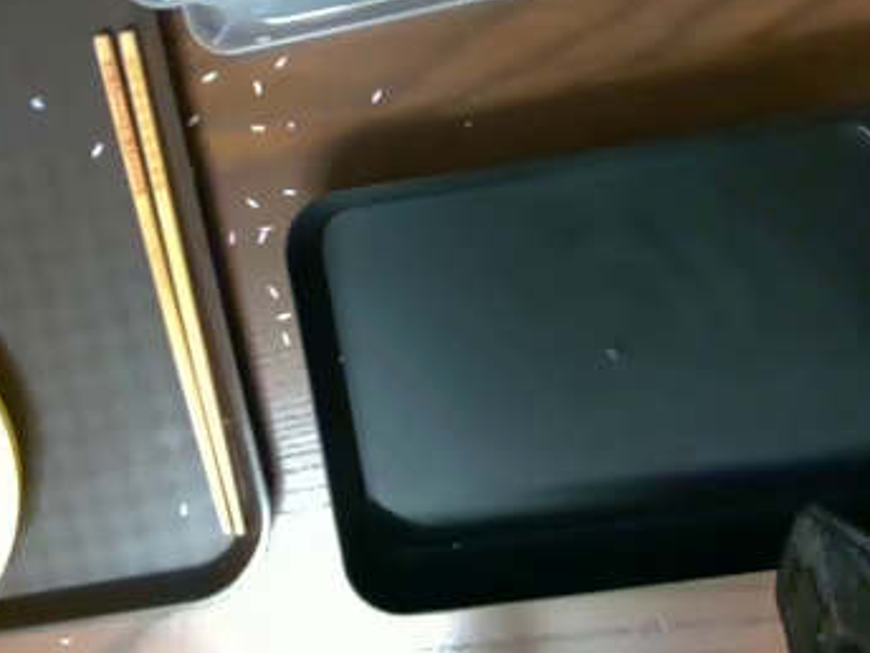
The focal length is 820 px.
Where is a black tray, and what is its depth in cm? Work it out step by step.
Position in the image: (643, 345)
Edges: (617, 149), (687, 579)
Span in pixels = sqrt((687 - 617)^2 + (579 - 149)^2) = 436 px
Real span: about 19.1 cm
Depth = focal length * real span / span in pixels = 820 * 19.1 / 436 = 35.9 cm
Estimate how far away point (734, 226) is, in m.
0.36
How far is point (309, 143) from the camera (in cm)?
37.2
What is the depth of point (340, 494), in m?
0.37
